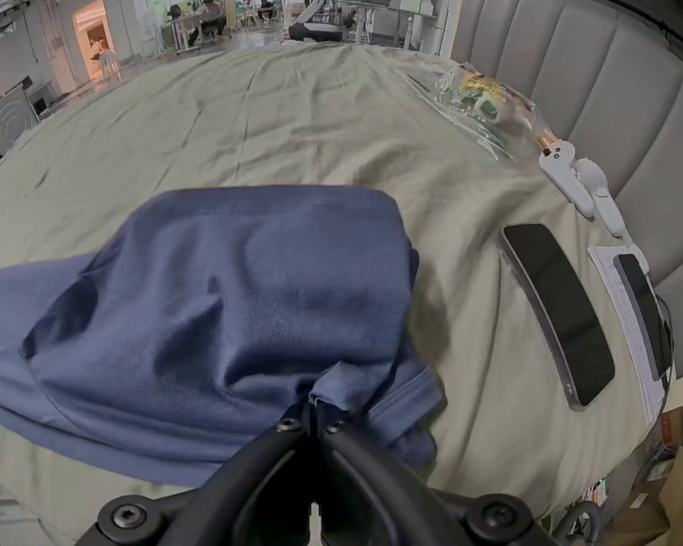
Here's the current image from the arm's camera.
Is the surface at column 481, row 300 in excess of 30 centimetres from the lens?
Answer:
No.
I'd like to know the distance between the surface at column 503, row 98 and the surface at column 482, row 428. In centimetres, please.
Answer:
44.6 centimetres or so.
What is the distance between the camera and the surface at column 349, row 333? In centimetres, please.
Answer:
It's 11.4 centimetres away.
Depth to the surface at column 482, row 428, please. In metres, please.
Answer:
About 0.128 metres from the camera.
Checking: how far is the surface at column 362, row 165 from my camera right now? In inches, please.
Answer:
9.4 inches.
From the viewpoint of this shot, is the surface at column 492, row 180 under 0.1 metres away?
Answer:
No.
